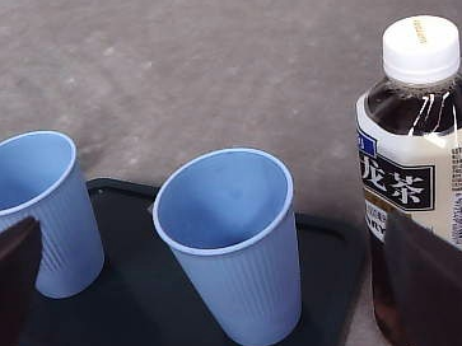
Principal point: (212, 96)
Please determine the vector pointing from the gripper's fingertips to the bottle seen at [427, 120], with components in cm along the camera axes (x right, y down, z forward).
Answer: [8.9, -2.0, 11.7]
